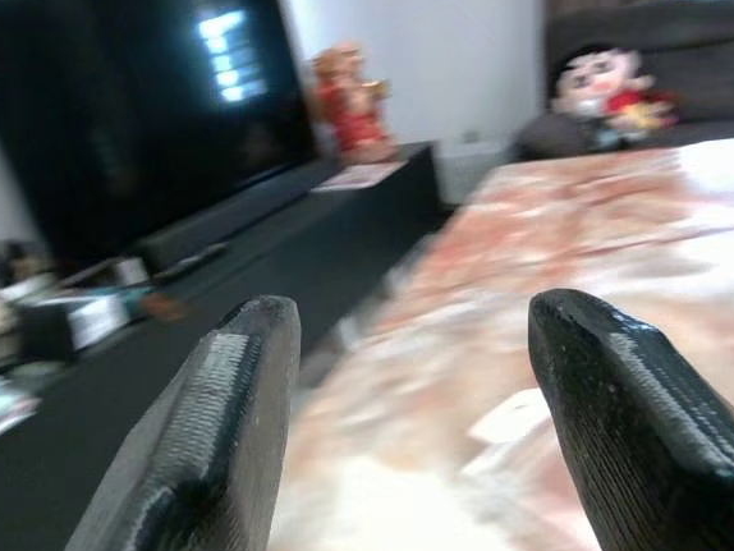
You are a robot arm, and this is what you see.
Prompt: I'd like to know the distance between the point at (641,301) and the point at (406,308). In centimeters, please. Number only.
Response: 17.9

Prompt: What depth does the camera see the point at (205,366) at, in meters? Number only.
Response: 0.068

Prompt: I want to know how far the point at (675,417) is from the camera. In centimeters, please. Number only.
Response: 5.9

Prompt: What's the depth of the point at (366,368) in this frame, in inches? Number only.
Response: 14.6

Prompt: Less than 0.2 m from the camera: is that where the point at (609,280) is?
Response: No.

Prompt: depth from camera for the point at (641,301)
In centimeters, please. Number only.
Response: 36.9

